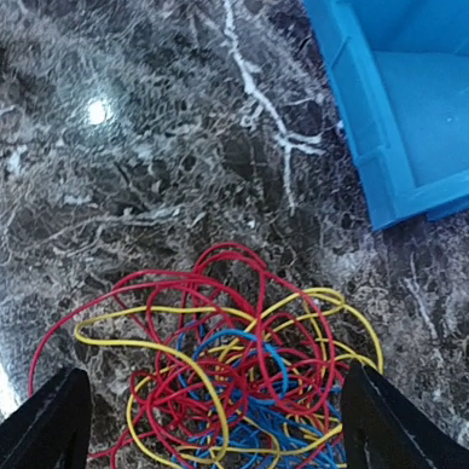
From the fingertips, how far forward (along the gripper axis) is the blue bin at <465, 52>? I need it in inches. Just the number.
10.6
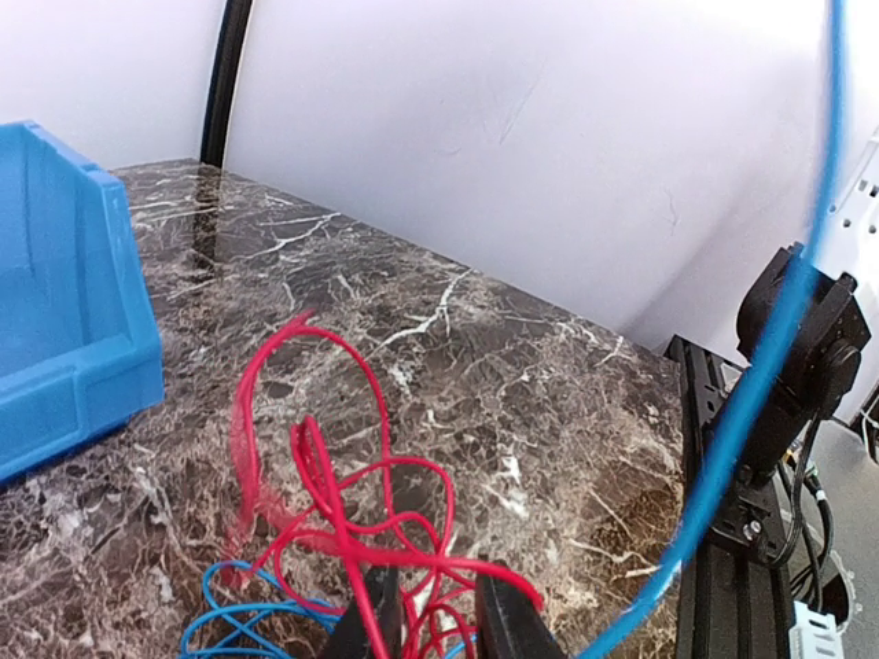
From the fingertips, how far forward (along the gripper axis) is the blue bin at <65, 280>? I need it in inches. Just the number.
5.3
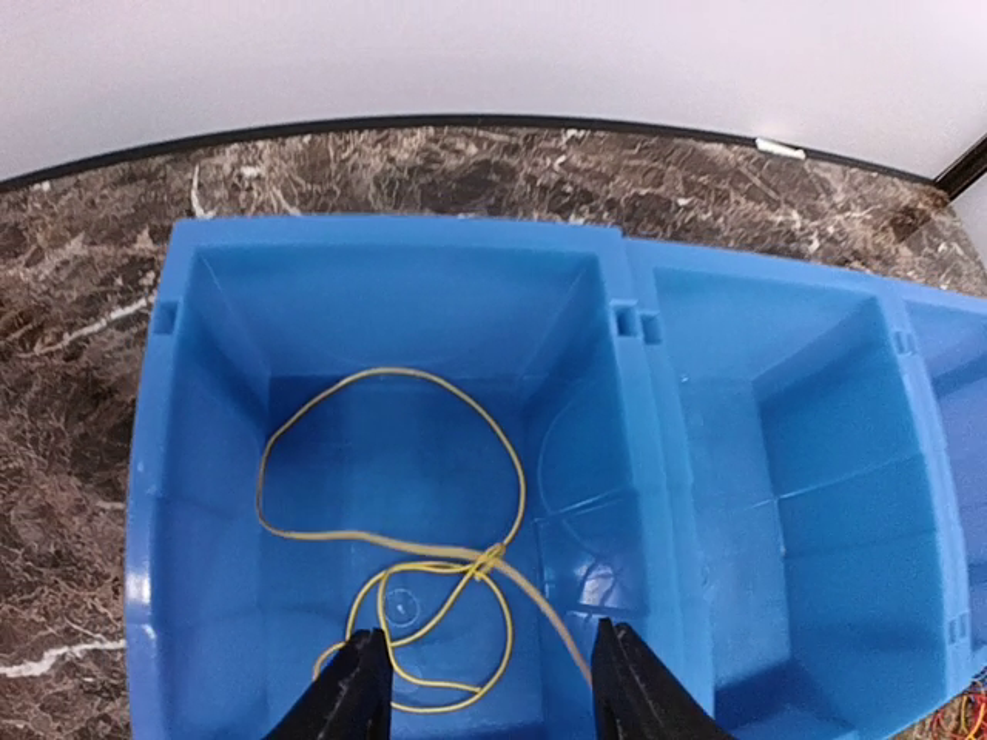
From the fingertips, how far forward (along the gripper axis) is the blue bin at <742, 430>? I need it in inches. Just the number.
7.3
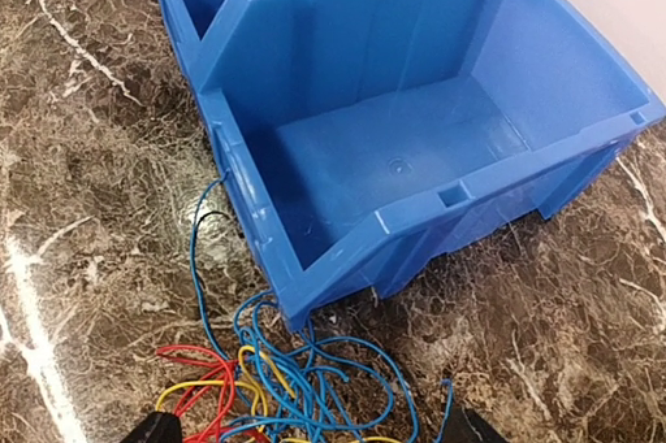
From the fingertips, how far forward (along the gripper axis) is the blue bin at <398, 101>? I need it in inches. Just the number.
10.5
